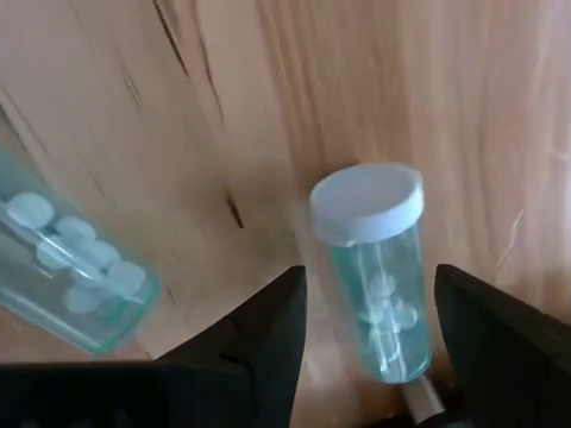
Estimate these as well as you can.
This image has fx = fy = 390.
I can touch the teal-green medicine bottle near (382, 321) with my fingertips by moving 1 mm to the right, 10 mm down and 7 mm back.
